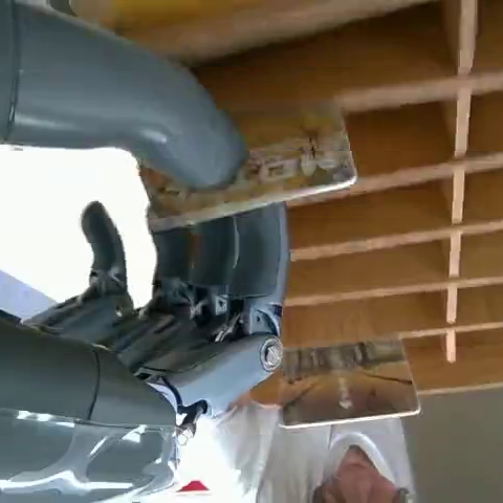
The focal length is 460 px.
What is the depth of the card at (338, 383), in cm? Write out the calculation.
Physical span: about 5.4 cm
Endpoints: (278, 390), (411, 375)
Span in pixels = sqrt((411 - 278)^2 + (390 - 375)^2) = 134 px
Depth = focal length * physical span / span in pixels = 460 * 5.4 / 134 = 18.5 cm
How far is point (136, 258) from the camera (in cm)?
36.4
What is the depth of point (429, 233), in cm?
16.2
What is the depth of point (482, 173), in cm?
16.6
